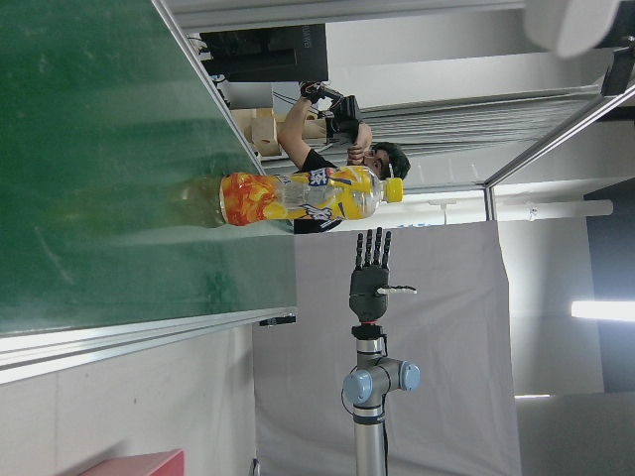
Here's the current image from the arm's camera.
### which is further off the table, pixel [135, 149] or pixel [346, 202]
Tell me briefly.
The one that's higher is pixel [346, 202].

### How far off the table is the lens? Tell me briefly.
The camera is 137 millimeters above the table.

